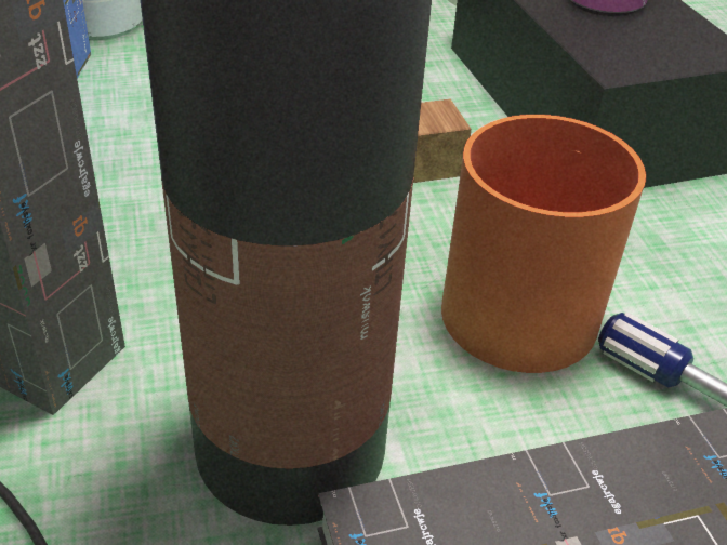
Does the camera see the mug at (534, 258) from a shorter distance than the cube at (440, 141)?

Yep.

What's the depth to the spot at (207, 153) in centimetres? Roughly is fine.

27

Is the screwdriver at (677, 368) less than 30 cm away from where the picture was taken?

Nope.

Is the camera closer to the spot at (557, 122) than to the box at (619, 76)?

Yep.

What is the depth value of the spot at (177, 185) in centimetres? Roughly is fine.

29

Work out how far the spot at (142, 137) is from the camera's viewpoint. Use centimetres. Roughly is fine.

60

